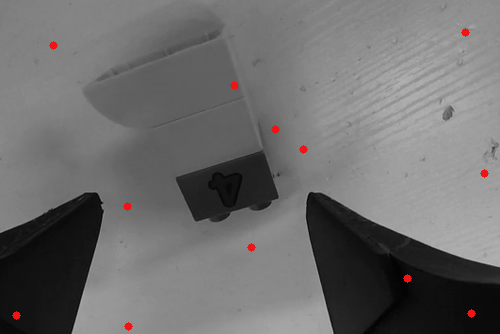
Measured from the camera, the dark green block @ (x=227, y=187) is 0.13 m away.
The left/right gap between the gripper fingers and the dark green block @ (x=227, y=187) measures 0.01 m right.
